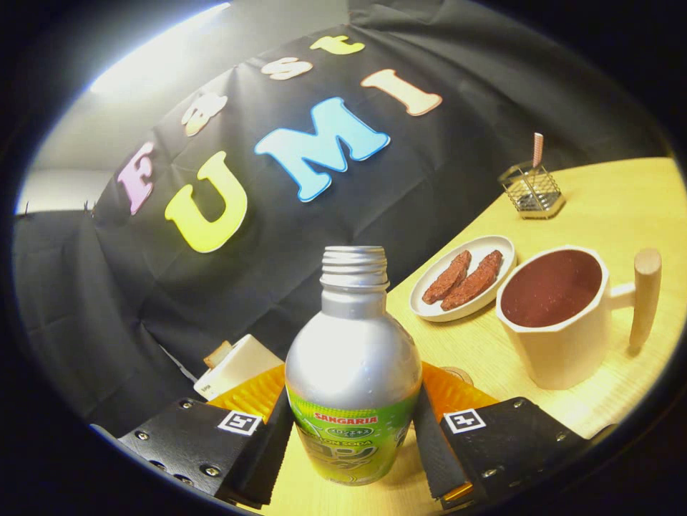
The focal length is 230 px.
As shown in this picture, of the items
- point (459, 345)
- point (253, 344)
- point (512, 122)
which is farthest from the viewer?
point (512, 122)

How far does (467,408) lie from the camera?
69 millimetres

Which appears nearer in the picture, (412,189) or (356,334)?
(356,334)

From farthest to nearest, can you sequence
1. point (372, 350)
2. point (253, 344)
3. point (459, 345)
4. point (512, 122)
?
point (512, 122) → point (253, 344) → point (459, 345) → point (372, 350)

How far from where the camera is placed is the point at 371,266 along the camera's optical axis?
9.4cm

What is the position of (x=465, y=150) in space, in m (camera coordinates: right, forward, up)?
(0.374, 0.590, 0.394)

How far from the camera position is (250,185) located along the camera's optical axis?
628mm

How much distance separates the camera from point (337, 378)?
0.079 meters

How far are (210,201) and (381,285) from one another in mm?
734

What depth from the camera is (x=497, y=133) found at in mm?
573

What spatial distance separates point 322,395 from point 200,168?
2.742ft

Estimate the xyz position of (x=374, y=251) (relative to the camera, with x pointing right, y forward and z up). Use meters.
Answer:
(0.013, 0.096, 0.003)

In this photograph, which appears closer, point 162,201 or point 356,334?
point 356,334

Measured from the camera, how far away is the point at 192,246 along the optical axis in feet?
2.143

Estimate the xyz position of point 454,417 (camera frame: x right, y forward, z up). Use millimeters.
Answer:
(40, 59, -67)

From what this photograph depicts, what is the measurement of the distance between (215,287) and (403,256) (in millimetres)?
586

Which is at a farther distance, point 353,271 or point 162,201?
point 162,201

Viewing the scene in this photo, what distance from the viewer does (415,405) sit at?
0.089 metres

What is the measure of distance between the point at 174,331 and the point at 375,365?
36.96 inches

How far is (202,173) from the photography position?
2.068ft

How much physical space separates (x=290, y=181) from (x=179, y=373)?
0.928m

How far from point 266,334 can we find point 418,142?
0.818 meters

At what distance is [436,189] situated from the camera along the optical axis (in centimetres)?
60.9
